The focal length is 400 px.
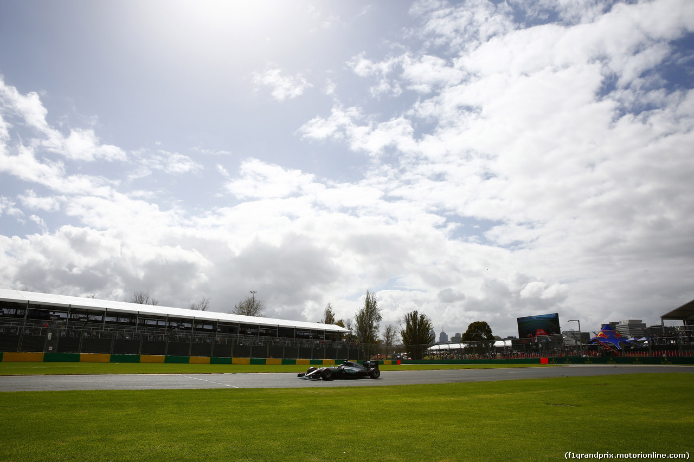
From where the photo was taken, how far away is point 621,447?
682cm

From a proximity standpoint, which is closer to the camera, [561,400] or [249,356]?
[561,400]

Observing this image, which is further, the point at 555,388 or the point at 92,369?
the point at 92,369

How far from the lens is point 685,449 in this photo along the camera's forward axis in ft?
22.0

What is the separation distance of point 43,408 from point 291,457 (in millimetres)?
7339

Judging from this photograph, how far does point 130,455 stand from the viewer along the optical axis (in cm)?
598

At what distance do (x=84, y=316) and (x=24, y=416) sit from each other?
172 feet

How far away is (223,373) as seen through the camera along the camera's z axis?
1099 inches

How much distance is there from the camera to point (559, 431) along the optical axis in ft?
26.5

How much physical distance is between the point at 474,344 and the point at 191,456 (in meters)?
58.6

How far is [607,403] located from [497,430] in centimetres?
595

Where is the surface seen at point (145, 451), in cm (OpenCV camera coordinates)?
(-311, 341, 616)

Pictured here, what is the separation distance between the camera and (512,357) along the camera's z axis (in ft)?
170

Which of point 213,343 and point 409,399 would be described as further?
point 213,343

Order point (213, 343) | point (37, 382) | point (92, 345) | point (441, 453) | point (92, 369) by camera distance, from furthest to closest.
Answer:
point (213, 343) → point (92, 345) → point (92, 369) → point (37, 382) → point (441, 453)

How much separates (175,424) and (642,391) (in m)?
15.8

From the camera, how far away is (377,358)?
6656 centimetres

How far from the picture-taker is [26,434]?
22.8 ft

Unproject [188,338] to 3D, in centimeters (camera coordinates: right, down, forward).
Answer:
(-1806, 1233, 4562)

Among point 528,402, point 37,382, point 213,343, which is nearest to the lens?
point 528,402

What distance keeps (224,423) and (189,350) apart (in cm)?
4077

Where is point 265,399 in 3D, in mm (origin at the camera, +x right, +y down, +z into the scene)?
(-2624, 5422, 12836)

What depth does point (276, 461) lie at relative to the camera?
586 cm
